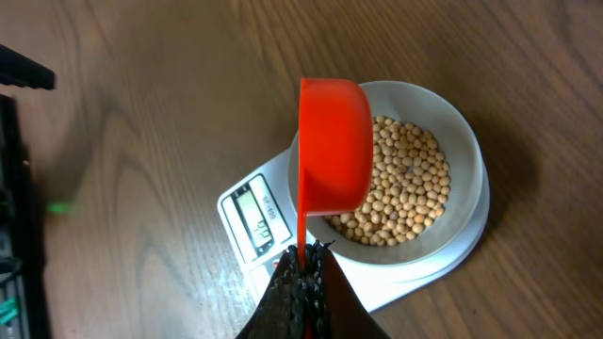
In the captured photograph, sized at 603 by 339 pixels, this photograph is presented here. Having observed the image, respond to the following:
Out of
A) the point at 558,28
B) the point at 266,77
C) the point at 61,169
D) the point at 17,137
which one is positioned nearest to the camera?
the point at 558,28

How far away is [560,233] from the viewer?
222mm

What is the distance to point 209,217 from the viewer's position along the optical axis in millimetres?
323

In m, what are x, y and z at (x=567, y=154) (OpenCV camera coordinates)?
(0.205, -0.010, 0.231)

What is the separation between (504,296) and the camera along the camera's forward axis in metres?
0.224

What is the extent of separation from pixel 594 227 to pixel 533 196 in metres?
0.040

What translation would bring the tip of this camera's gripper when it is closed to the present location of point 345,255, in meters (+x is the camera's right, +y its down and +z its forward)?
(0.029, 0.020, 0.095)

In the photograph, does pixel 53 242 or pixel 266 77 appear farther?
pixel 53 242

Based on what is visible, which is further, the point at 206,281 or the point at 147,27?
the point at 147,27

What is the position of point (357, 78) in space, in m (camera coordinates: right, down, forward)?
(0.058, -0.088, 0.302)

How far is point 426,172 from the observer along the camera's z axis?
0.712 ft

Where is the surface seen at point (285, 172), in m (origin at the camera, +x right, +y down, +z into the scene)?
(-0.012, 0.005, 0.279)

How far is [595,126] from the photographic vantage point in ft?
0.751

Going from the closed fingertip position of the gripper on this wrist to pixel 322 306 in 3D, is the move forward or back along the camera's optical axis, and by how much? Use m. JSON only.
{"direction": "back", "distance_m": 0.032}

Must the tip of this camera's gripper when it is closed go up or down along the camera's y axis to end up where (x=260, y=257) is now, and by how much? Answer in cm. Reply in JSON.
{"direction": "down", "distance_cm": 4.6}

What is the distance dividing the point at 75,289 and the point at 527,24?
21.48 inches

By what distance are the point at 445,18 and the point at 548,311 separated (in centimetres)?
25.6

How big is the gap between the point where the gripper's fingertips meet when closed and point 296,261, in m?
0.010

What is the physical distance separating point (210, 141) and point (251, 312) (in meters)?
0.183

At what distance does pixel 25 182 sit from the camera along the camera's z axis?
0.430 m

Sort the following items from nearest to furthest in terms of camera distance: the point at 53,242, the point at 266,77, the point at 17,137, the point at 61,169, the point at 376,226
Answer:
1. the point at 376,226
2. the point at 266,77
3. the point at 53,242
4. the point at 61,169
5. the point at 17,137

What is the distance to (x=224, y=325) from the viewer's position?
0.953 feet

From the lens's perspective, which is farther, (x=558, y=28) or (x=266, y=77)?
(x=266, y=77)

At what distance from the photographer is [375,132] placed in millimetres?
232

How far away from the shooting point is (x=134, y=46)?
1.389ft

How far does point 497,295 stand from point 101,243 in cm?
41.0

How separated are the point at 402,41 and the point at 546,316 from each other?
252 millimetres
